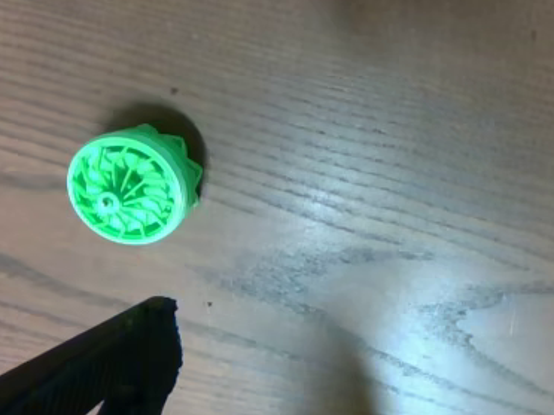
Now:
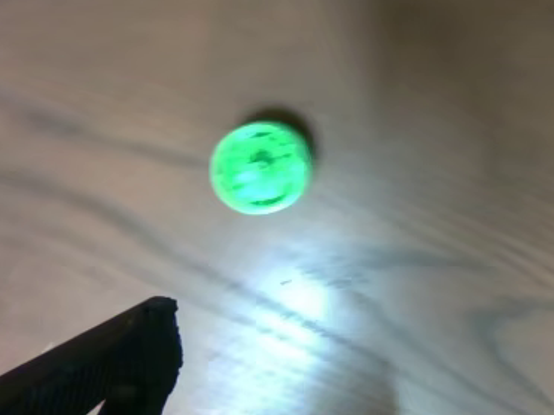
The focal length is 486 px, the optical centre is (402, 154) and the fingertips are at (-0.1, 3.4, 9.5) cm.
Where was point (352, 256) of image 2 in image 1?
[280, 265]
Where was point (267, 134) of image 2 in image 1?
[123, 148]
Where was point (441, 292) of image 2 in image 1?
[396, 290]
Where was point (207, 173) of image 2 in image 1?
[69, 199]
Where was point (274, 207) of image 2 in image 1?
[158, 234]
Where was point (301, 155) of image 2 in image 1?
[172, 167]
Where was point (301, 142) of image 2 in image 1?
[174, 148]
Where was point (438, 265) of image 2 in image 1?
[387, 261]
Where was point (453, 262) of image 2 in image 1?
[404, 256]
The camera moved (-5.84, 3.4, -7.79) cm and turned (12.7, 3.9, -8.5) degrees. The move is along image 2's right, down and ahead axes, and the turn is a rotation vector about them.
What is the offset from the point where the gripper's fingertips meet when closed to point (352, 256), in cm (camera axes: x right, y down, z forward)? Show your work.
In image 1: (280, 265)
Lens distortion: small
With the camera's turn undone = (280, 265) rotated by (-12.7, -3.9, 8.5) degrees = (208, 365)
Disparity in x = 208 - 352 = -144 px
Pixels from centre = 208 - 402 = -194 px
Depth = (focal length · move right - pixels from centre · move ahead) / disparity = (486 · (-5.84) - (-194) · (-7.79)) / (-144) = (-2838.24 - 1511.26) / (-144) = -4349.5 / (-144) = 30.2 cm
Right of the camera = (x - centre x) · depth / focal length = (352 - 402) · 30.2 / 486 = -3.1 cm
Down from the camera = (y - centre y) · depth / focal length = (256 - 154) · 30.2 / 486 = 6.3 cm
Offset = (right, down, depth) - fingertips = (-3.1, 6.3, 30.2) - (-0.1, 3.4, 9.5) = (-3.0, 2.9, 20.7) cm
Would closing now pinch that exact spot? no
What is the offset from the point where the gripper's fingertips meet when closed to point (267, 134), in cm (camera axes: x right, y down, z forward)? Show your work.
In image 1: (123, 148)
Lens distortion: small
With the camera's turn undone = (123, 148) rotated by (-12.7, -3.9, 8.5) degrees = (69, 212)
Disparity in x = 69 - 267 = -198 px
Pixels from centre = 69 - 402 = -333 px
Depth = (focal length · move right - pixels from centre · move ahead) / disparity = (486 · (-5.84) - (-333) · (-7.79)) / (-198) = (-2838.24 - 2594.07) / (-198) = -5432.31 / (-198) = 27.4 cm
Right of the camera = (x - centre x) · depth / focal length = (267 - 402) · 27.4 / 486 = -7.6 cm
Down from the camera = (y - centre y) · depth / focal length = (134 - 154) · 27.4 / 486 = -1.1 cm
Offset = (right, down, depth) - fingertips = (-7.6, -1.1, 27.4) - (-0.1, 3.4, 9.5) = (-7.5, -4.5, 17.9) cm
Would closing now pinch that exact spot? no
